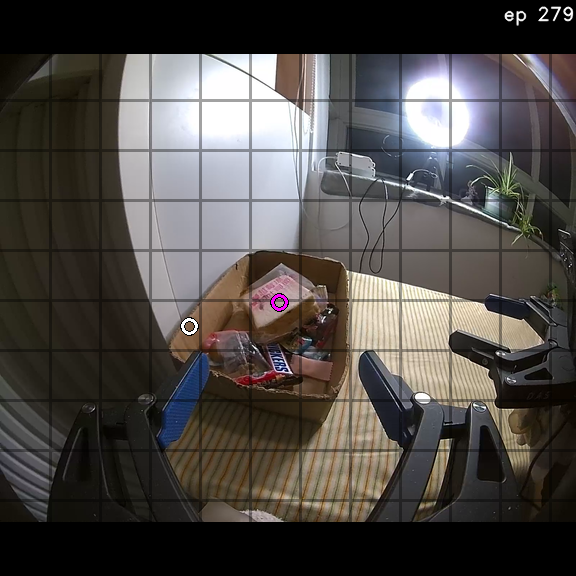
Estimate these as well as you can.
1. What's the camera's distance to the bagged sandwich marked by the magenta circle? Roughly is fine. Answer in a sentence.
Along the camera's viewing axis, the bagged sandwich marked by the magenta circle is 26 cm out.
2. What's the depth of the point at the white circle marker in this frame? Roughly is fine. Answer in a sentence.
Looking through the camera, the point at the white circle marker is about 23 cm away.
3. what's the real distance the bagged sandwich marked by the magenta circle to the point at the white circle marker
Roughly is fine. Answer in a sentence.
The bagged sandwich marked by the magenta circle and the point at the white circle marker sit about 11 cm from each other.
